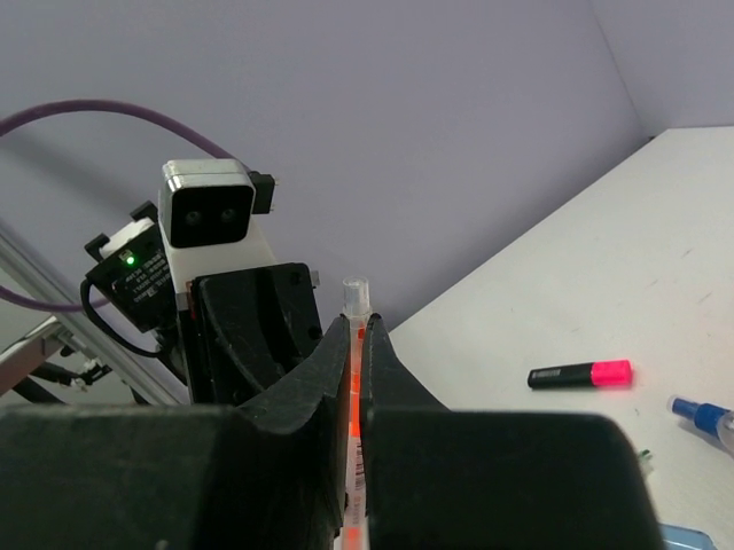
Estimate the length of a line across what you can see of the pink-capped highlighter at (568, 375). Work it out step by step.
Actual span: about 10.6 cm
Opposite edges: (527, 377), (632, 372)
Apparent span = sqrt((632 - 527)^2 + (377 - 372)^2) = 105 px
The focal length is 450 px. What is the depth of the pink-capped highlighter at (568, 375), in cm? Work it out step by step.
Distance = focal length * actual span / apparent span = 450 * 10.6 / 105 = 45.4 cm
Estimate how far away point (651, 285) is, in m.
0.519
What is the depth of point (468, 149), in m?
0.800
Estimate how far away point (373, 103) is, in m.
0.745
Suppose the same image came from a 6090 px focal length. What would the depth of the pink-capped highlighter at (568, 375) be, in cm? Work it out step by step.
Distance = focal length * actual span / apparent span = 6090 * 10.6 / 105 = 614.8 cm
